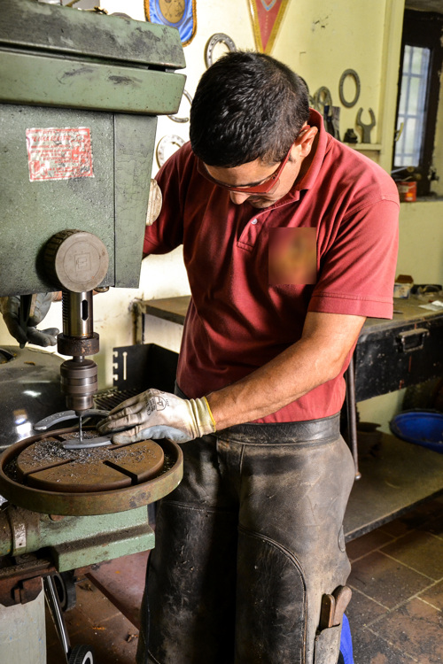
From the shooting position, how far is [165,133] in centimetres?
249

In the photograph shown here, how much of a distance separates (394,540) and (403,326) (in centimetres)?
99

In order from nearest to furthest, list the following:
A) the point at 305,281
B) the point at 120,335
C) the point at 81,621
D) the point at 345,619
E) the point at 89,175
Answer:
1. the point at 89,175
2. the point at 305,281
3. the point at 345,619
4. the point at 81,621
5. the point at 120,335

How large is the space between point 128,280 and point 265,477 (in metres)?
0.64

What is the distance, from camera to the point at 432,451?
312cm

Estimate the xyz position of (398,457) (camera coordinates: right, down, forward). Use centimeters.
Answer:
(86, 61, 304)

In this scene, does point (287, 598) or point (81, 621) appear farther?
point (81, 621)

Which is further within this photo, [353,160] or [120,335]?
[120,335]

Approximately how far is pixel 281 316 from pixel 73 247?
2.03ft

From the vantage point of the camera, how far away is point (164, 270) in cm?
266

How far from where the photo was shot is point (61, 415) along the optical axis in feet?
3.68

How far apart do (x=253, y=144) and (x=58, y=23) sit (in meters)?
0.46

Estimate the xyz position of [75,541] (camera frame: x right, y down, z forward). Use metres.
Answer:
(-0.22, 0.32, 0.95)

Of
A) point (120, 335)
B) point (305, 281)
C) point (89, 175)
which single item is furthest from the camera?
point (120, 335)

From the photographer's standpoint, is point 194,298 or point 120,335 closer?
point 194,298

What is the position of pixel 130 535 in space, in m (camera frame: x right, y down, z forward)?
(-0.14, 0.31, 0.96)

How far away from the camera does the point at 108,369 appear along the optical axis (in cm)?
257

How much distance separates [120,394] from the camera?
240cm

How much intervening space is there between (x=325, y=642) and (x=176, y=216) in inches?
41.6

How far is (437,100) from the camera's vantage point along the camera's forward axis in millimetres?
3699

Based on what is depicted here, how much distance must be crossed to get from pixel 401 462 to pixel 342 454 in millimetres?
1637

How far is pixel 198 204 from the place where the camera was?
1485 millimetres

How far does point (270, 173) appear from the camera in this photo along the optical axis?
1239 mm
